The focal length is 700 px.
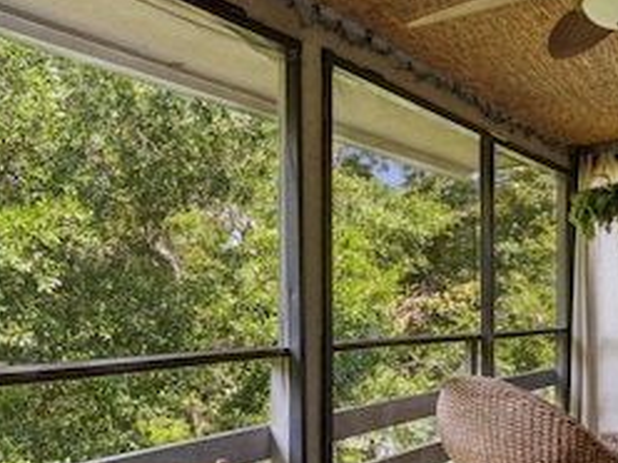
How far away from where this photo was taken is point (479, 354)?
4.67m

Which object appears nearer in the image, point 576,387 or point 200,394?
point 200,394

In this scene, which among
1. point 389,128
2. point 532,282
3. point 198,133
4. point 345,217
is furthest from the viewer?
point 532,282

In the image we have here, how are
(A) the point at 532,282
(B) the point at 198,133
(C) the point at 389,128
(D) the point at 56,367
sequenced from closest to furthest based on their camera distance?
(D) the point at 56,367
(C) the point at 389,128
(B) the point at 198,133
(A) the point at 532,282

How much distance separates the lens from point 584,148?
252 inches

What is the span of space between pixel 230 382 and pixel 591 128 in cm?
324

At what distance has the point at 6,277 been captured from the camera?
13.5 feet

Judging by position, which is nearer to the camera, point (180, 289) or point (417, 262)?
point (180, 289)

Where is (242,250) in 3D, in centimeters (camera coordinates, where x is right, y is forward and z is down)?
(-54, 548, 16)

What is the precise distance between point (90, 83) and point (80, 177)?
69cm

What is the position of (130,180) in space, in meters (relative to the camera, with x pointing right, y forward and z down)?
(-1.32, 5.03, -0.37)

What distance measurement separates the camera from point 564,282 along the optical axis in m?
6.29

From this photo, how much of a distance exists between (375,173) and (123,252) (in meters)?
2.78

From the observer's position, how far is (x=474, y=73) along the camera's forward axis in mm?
4258

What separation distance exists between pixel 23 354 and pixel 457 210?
476cm

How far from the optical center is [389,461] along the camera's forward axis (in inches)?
161

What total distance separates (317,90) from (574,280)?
3902 millimetres

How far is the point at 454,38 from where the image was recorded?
3.71 m

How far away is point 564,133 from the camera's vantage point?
5907 millimetres

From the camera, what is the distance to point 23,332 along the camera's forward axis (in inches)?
163

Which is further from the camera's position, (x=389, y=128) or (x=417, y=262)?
(x=417, y=262)

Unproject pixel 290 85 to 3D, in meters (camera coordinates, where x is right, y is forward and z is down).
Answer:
(-0.10, 3.03, -0.59)

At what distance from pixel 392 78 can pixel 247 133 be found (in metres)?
2.12
